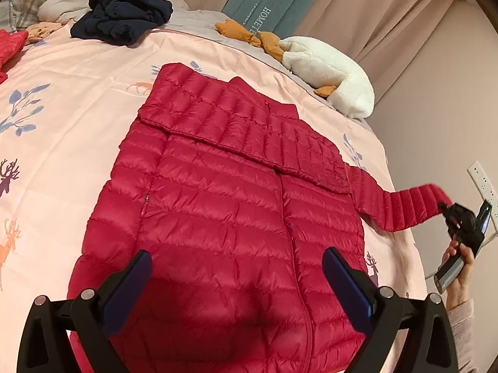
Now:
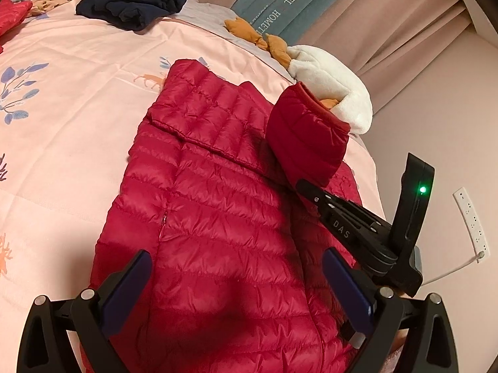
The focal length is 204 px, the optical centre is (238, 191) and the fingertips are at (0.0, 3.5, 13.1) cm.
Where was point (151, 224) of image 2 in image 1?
[134, 202]
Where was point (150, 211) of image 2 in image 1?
[134, 192]
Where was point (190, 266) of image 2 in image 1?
[168, 238]
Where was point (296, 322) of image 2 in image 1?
[279, 297]
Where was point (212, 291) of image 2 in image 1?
[188, 261]
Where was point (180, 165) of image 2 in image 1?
[164, 153]
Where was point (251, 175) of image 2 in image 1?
[236, 158]
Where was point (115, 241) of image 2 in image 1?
[103, 217]
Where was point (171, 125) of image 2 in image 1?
[158, 121]
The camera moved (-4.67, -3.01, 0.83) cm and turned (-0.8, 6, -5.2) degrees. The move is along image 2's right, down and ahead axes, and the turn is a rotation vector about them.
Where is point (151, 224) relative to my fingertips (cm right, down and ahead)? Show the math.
Same point in image 1: (134, 202)
Lens distortion: too large to triangulate
Depth ≈ 16.6 cm
Right of the camera ≈ -7.7 cm
Down from the camera ≈ 2.9 cm
Offset = (right, down, depth) − fingertips = (-7.7, 2.9, 16.6) − (0.0, 3.5, 13.1) = (-7.7, -0.6, 3.5) cm
Between the fingers? no
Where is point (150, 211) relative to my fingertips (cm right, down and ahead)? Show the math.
Same point in image 1: (134, 192)
Lens distortion: too large to triangulate
Depth ≈ 16.8 cm
Right of the camera ≈ -7.8 cm
Down from the camera ≈ 1.8 cm
Offset = (right, down, depth) − fingertips = (-7.8, 1.8, 16.8) − (0.0, 3.5, 13.1) = (-7.8, -1.7, 3.7) cm
Between the fingers? no
